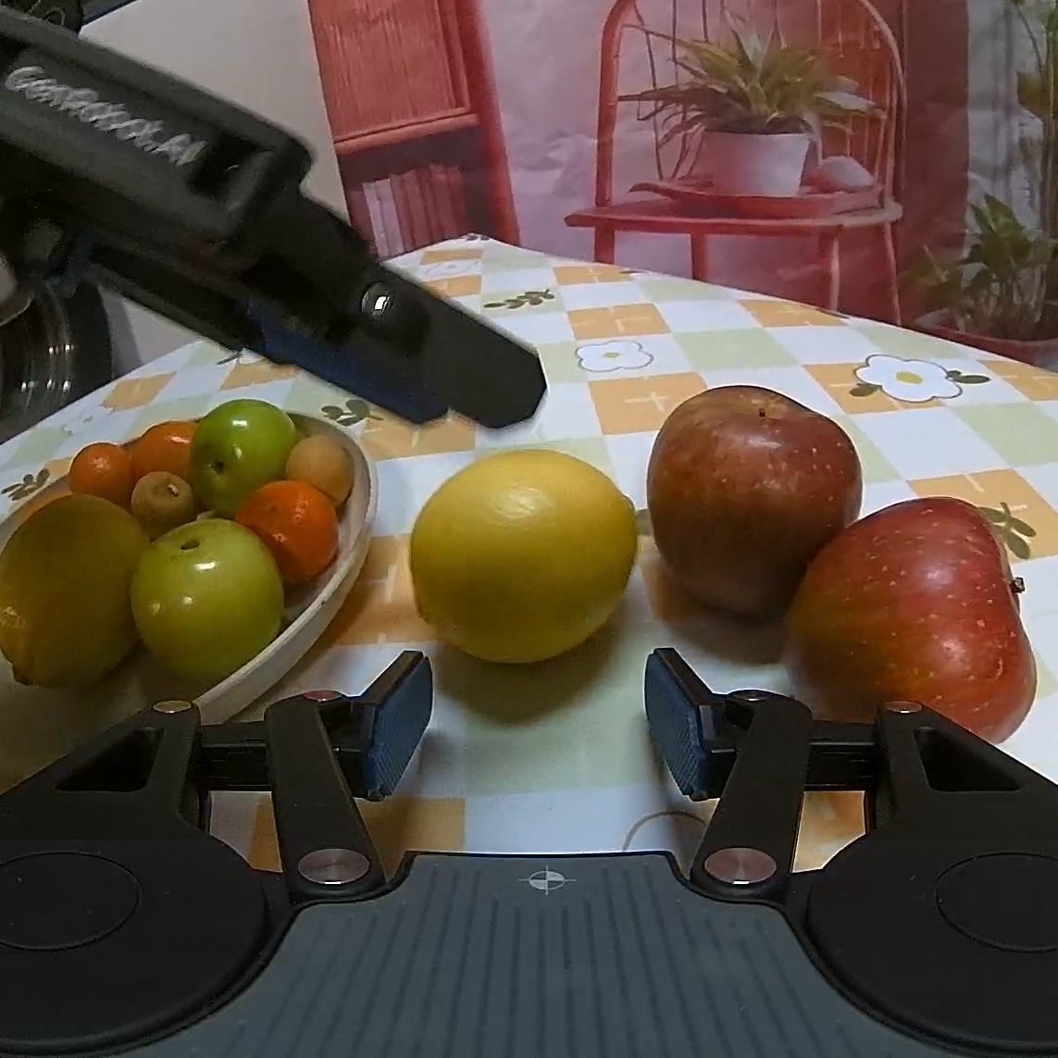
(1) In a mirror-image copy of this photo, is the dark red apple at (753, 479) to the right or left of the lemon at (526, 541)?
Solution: left
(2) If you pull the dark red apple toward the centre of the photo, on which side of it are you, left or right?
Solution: left
